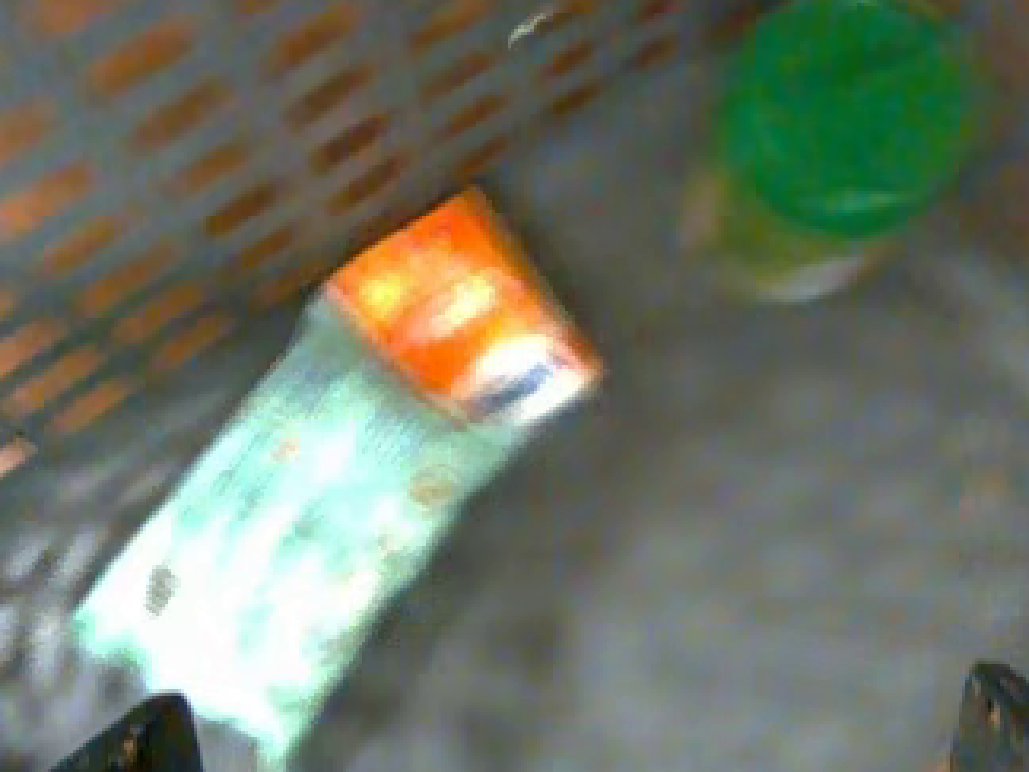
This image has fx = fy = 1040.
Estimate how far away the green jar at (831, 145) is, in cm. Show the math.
Real size ≈ 6.4 cm
Opposite edges: (734, 52), (906, 217)
Size in pixels = √((906 − 734)² + (217 − 52)²) = 238 px
Distance = focal length × real size / size in pixels = 1040 × 6.4 / 238 = 28.0 cm
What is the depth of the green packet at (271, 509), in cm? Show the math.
Real size ≈ 7.1 cm
Opposite edges: (200, 458), (392, 598)
Size in pixels = √((392 − 200)² + (598 − 458)²) = 238 px
Distance = focal length × real size / size in pixels = 1040 × 7.1 / 238 = 31.0 cm
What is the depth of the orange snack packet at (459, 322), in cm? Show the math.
Real size ≈ 7.3 cm
Opposite edges: (395, 232), (529, 422)
Size in pixels = √((529 − 395)² + (422 − 232)²) = 232 px
Distance = focal length × real size / size in pixels = 1040 × 7.3 / 232 = 32.7 cm
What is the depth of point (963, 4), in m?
0.29
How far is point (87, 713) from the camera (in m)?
0.31
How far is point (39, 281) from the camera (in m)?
0.25
